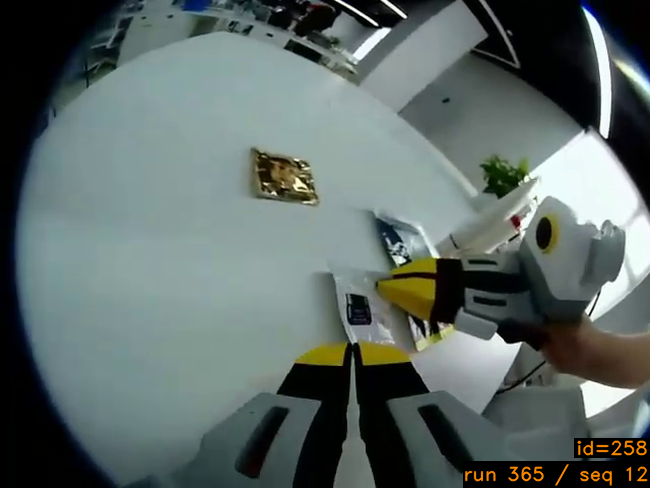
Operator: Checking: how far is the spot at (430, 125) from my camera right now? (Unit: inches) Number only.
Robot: 100.1
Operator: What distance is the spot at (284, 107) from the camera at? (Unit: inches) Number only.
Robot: 10.0
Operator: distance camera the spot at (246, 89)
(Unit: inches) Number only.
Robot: 8.7
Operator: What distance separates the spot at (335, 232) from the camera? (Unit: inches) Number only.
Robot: 7.2
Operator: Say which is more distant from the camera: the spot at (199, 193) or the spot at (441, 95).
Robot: spot at (441, 95)
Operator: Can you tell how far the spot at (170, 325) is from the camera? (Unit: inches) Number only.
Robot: 2.9
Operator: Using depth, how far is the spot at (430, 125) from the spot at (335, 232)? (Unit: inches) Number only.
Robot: 125.7
